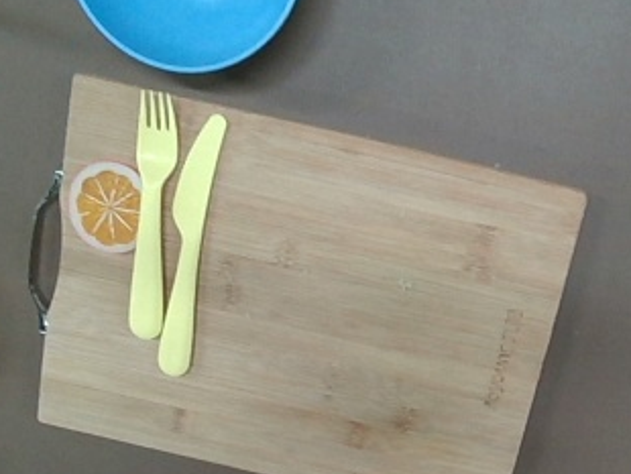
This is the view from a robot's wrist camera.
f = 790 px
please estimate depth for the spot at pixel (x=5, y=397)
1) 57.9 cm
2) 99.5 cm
1)
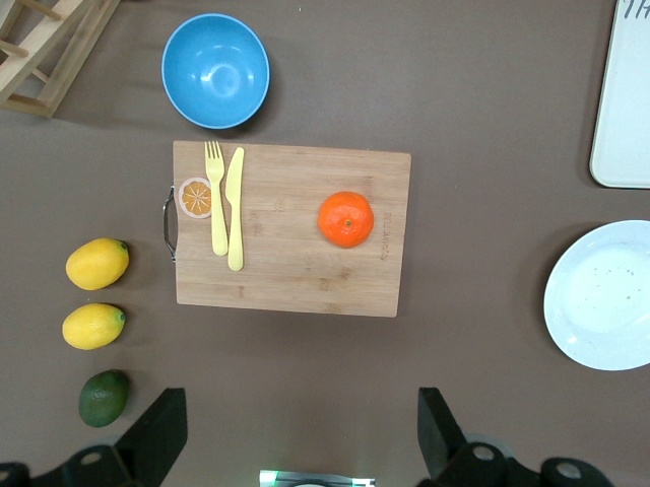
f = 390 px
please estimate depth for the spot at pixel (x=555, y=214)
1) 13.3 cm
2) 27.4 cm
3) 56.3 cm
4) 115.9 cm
3)
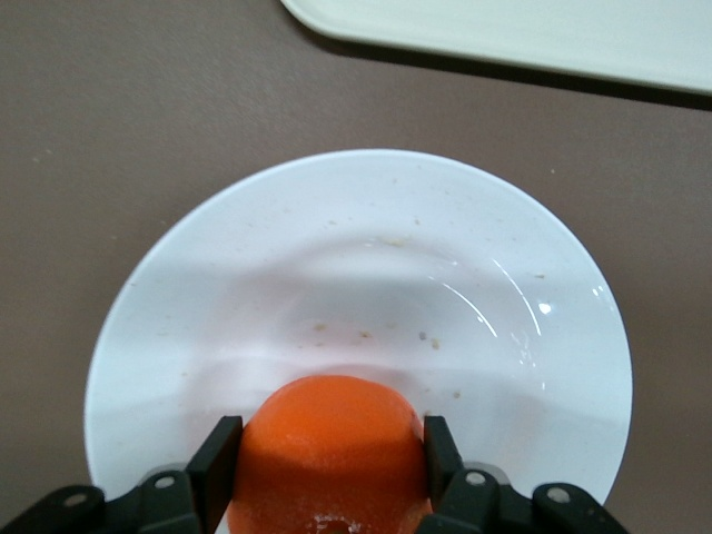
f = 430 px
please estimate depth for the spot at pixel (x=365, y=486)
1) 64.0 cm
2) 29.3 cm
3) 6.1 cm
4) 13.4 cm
4)
